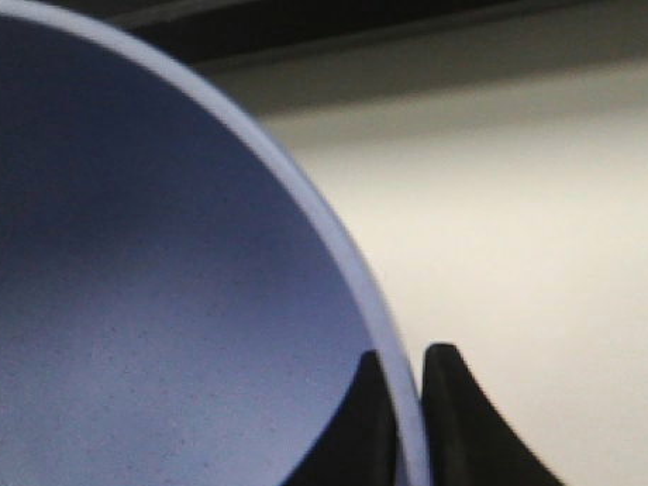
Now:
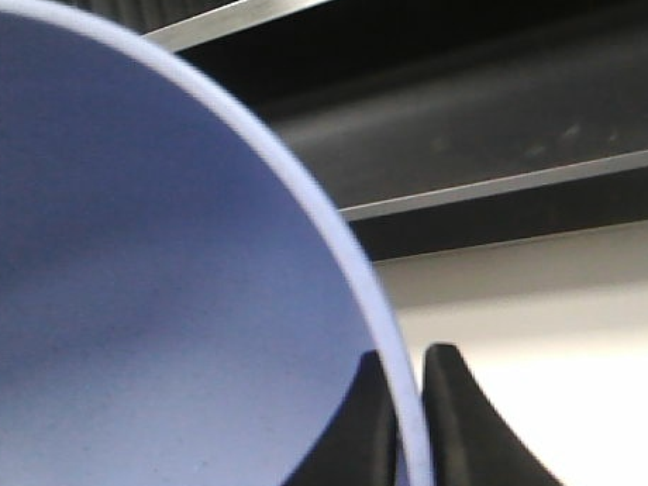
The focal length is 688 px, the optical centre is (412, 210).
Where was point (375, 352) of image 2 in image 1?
on the gripper
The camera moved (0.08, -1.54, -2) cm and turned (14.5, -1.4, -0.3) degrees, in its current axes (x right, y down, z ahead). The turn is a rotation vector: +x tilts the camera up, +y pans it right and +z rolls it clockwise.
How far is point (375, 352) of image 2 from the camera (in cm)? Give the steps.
Same point in image 1: it moves with the camera, so can't triangulate
Depth ≈ 11.0 cm
